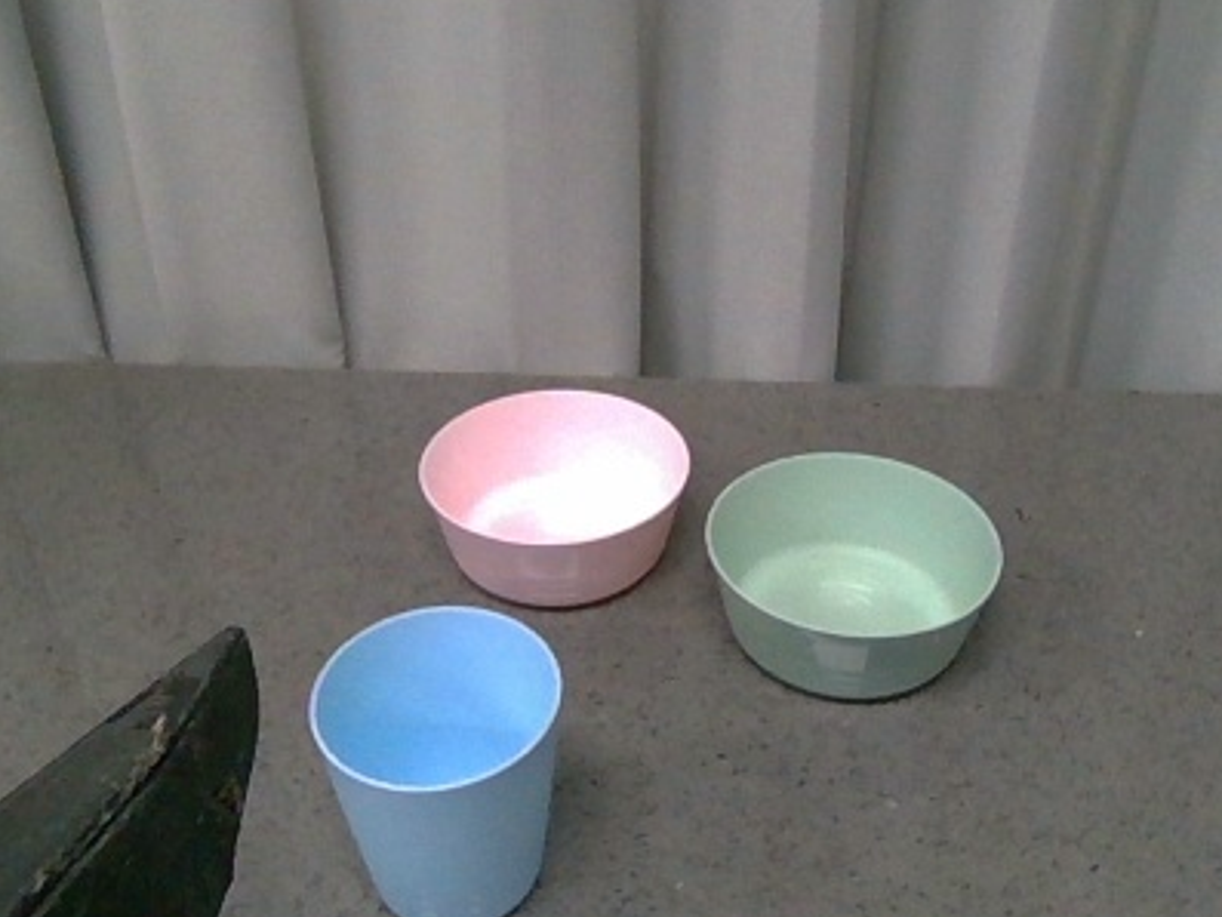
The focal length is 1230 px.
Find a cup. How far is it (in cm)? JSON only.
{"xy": [432, 712], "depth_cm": 41.3}
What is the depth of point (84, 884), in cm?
7.3
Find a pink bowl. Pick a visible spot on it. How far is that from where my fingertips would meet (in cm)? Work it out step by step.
Where the fingertips would meet: pixel (731, 662), depth ~ 10.0 cm
Pink bowl: pixel (549, 487), depth ~ 59.8 cm
Ahead = object depth - fingertip depth = 59.8 - 10.0 = 49.8 cm
Right of the fingertips ~ -5.0 cm
Down from the fingertips ~ 2.6 cm
Straight-line distance = sqrt(ahead**2 + right**2 + down**2) = sqrt(49.8**2 + (-5.0)**2 + 2.6**2) = 50.1 cm
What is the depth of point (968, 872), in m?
0.413
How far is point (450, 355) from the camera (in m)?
0.720
